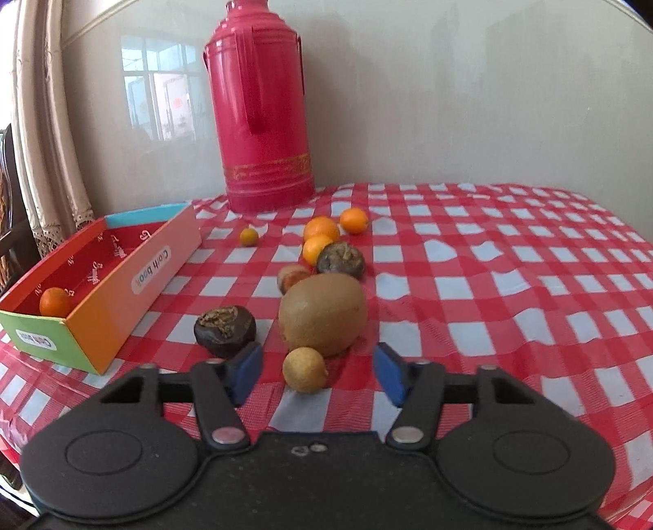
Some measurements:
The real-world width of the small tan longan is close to 1 inch.
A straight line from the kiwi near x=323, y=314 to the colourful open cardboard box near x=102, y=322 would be 7 inches long.
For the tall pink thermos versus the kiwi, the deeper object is the tall pink thermos.
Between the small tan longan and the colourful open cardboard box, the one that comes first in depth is the small tan longan.
